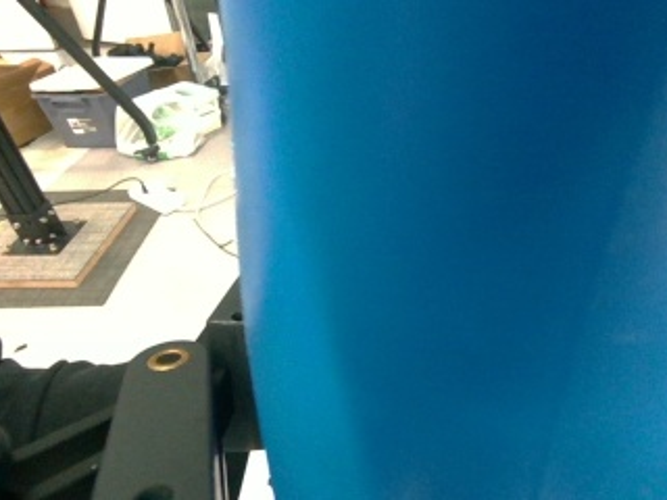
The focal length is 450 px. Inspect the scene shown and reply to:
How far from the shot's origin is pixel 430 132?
0.042m

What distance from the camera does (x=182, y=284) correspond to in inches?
55.16

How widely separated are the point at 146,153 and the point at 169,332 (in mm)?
1234

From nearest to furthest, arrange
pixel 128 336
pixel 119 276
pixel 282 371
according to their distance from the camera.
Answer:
pixel 282 371 → pixel 128 336 → pixel 119 276

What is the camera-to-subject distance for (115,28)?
3.236 m

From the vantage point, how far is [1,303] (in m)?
1.407

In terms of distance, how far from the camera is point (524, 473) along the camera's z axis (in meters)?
0.055

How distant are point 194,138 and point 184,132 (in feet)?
0.177

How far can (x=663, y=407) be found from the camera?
5.1 cm

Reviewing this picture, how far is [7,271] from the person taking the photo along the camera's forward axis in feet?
4.944

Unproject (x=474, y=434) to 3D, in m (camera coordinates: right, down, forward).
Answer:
(0.017, 0.022, 0.053)

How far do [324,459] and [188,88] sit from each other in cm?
258.9

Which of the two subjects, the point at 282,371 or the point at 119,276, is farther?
the point at 119,276

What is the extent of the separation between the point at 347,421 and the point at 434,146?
1.42 inches

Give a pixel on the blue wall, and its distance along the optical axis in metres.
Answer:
(515,228), 0.044 metres

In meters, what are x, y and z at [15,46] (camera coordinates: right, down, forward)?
(-2.111, -1.357, 3.190)

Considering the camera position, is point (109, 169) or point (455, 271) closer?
point (455, 271)

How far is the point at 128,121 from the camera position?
7.255 feet
